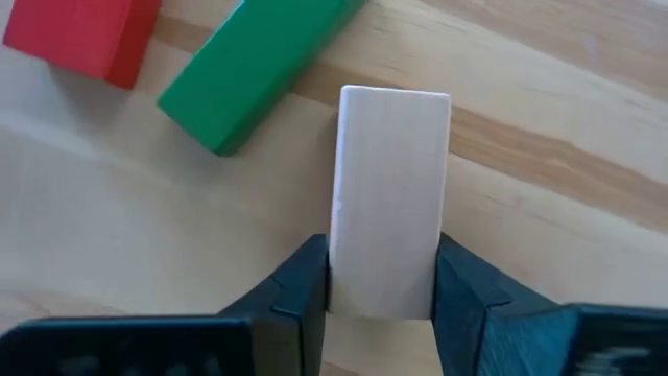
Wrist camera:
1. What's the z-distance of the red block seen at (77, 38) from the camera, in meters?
0.098 m
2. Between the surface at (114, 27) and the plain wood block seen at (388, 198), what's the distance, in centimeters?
9.4 cm
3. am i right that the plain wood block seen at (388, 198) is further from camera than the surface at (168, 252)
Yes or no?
no
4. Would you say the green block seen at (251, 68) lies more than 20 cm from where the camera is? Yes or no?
no
